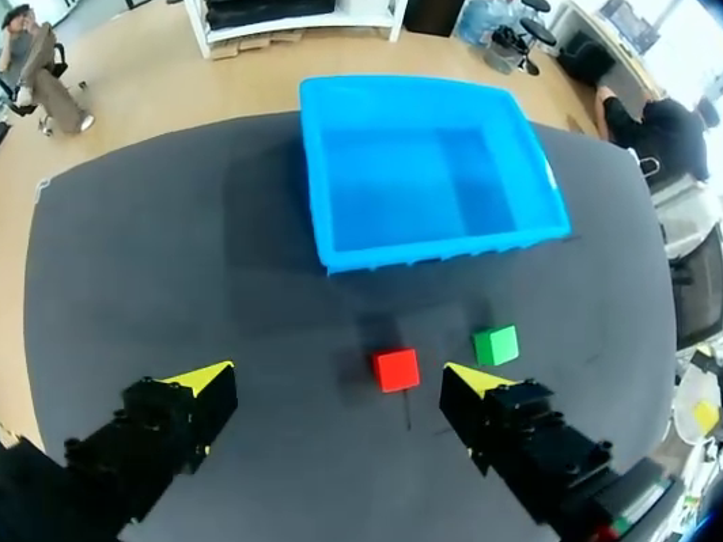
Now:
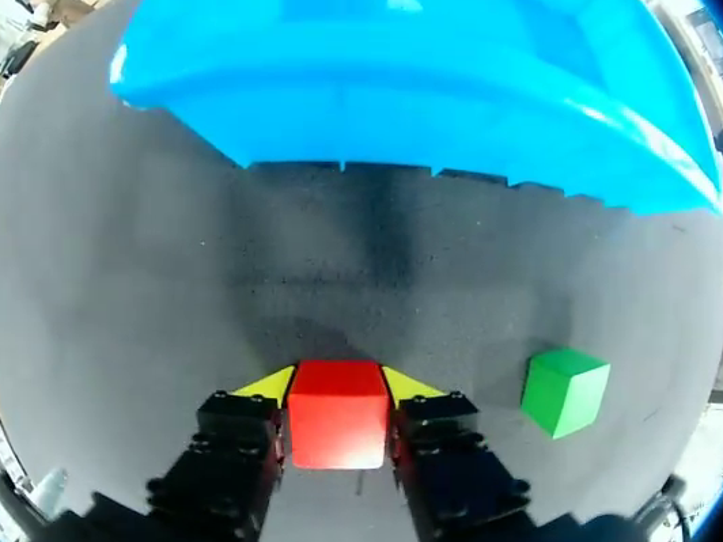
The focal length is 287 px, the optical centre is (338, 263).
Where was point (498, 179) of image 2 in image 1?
[436, 259]
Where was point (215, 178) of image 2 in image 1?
[313, 281]
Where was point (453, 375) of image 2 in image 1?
[435, 348]
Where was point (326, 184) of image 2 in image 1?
[365, 277]
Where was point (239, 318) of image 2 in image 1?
[337, 342]
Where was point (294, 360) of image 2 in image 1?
[365, 356]
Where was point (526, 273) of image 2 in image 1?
[458, 296]
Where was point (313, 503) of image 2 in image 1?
[386, 441]
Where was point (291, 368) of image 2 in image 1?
[365, 359]
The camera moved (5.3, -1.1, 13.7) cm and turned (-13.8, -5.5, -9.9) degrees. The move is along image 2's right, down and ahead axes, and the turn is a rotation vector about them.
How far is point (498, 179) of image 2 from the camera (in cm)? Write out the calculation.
Same point in image 1: (436, 259)
Lens distortion: too large to triangulate
Estimated depth: about 10.1 cm
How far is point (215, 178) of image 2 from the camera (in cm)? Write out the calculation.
Same point in image 1: (313, 281)
Lens distortion: too large to triangulate
Estimated depth: about 10.2 cm
